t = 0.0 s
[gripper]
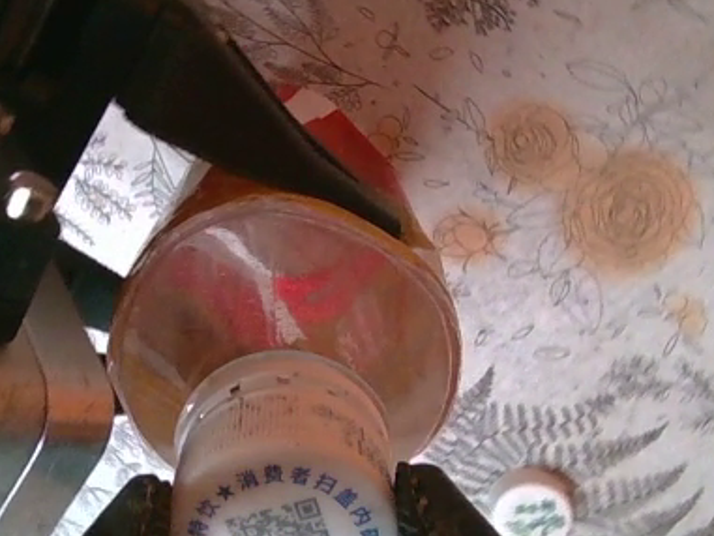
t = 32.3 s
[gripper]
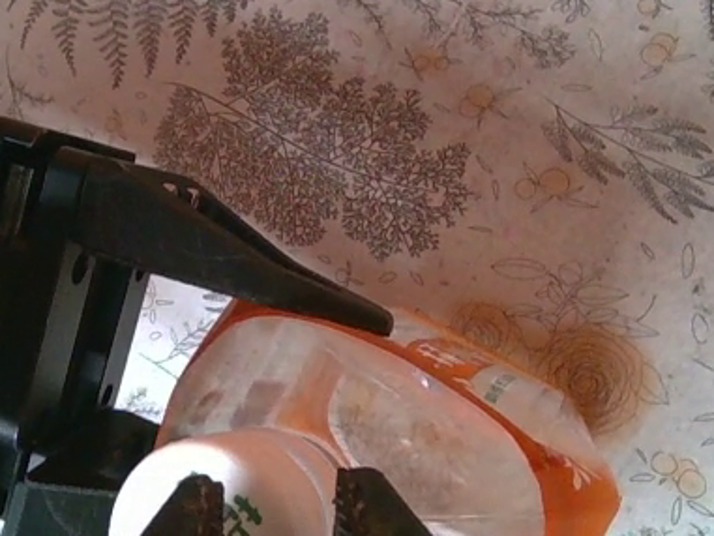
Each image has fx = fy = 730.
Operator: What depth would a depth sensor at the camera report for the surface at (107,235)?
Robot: 6.6 inches
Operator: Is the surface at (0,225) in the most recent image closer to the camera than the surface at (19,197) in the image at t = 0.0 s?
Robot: no
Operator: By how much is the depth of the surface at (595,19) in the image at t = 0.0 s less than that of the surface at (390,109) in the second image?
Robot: 2.7 inches
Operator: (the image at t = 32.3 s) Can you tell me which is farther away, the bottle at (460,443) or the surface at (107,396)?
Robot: the surface at (107,396)
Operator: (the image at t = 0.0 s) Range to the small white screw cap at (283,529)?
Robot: 3.5 inches
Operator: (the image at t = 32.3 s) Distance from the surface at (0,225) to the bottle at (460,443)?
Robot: 4.6 inches
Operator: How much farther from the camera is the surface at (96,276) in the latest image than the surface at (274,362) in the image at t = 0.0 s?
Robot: 3.8 inches
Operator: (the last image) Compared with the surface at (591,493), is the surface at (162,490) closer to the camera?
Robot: yes
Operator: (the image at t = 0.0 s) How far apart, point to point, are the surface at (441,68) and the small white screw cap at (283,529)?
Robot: 7.8 inches
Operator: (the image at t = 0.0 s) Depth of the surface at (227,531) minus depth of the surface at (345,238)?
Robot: -2.2 inches
